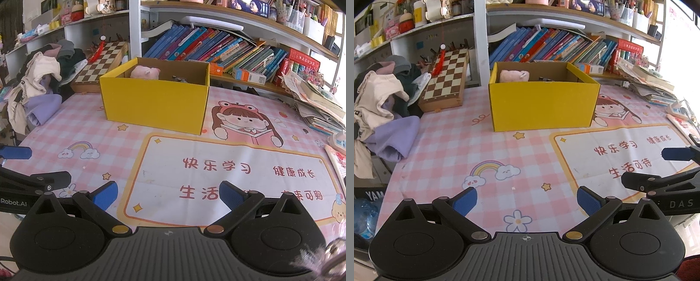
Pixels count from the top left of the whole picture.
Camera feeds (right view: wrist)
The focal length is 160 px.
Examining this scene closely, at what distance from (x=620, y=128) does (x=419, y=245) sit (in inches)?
18.61

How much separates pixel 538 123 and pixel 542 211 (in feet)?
0.666

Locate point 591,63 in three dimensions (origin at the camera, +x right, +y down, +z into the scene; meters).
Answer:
(0.315, -0.425, 0.675)

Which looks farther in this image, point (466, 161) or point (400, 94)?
point (400, 94)

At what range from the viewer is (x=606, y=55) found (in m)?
0.652

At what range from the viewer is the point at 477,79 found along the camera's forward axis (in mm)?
634

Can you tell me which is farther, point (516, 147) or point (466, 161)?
point (516, 147)

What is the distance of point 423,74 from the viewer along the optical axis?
17.58 inches

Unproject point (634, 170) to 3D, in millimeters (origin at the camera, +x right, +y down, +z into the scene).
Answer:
(223, 45, 282)

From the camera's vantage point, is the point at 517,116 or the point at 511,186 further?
the point at 517,116

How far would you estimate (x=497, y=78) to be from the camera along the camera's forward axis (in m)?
0.445

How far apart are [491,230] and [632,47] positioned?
3.418 feet

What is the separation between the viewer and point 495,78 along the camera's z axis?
0.365 metres

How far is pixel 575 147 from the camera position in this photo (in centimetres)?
33.4

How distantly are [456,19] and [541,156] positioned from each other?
2.686 feet

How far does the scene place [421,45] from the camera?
1.987 feet

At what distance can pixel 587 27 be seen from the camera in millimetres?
663
